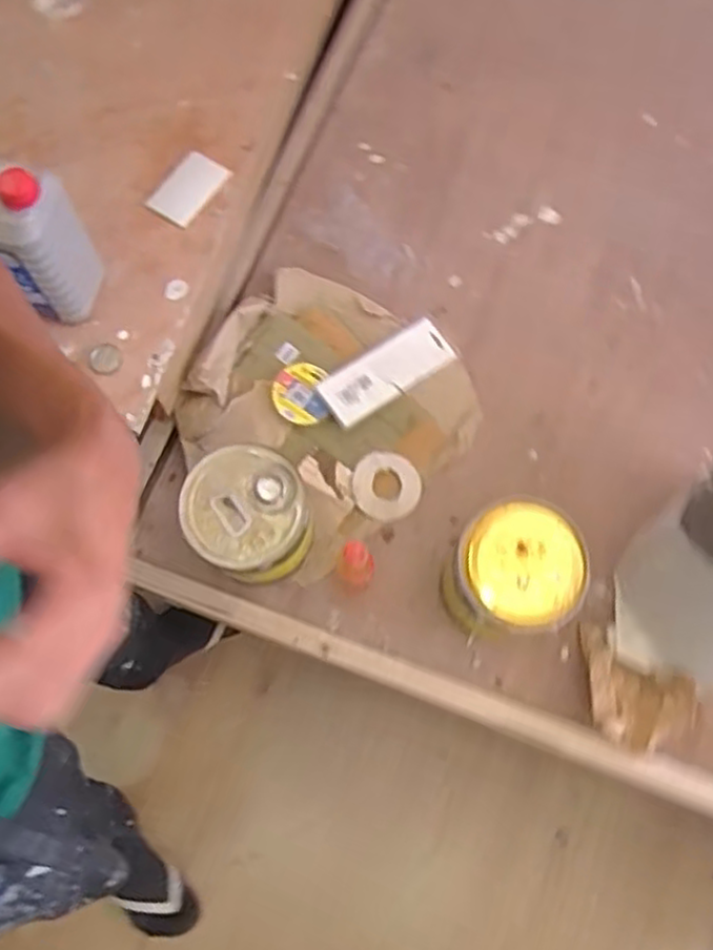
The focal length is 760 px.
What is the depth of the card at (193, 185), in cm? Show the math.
Opposite edges: (214, 160), (163, 218)
True size ≈ 10.7 cm
Apparent size = sqrt((214 - 163)^2 + (218 - 160)^2) = 77 px
Distance = focal length * true size / apparent size = 760 * 10.7 / 77 = 105.6 cm
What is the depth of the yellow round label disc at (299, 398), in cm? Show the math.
Opposite edges: (301, 362), (301, 426)
True size ≈ 9.9 cm
Apparent size = 426 - 362 = 64 px
Distance = focal length * true size / apparent size = 760 * 9.9 / 64 = 117.6 cm
